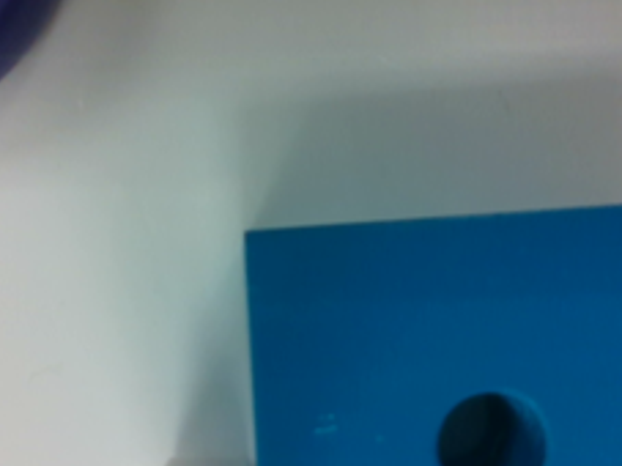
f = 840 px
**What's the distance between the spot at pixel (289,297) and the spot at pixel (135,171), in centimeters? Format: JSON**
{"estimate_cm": 4.5}

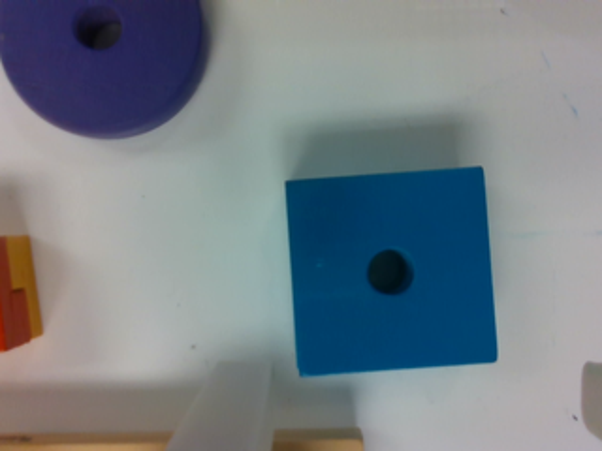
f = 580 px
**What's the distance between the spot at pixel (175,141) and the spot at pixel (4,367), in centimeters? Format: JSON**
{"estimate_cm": 11.0}

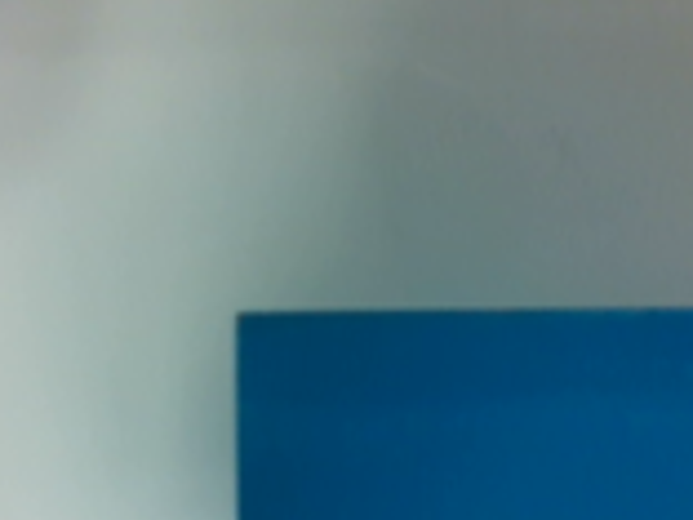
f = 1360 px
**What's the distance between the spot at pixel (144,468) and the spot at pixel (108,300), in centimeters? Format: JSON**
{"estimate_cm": 2.4}

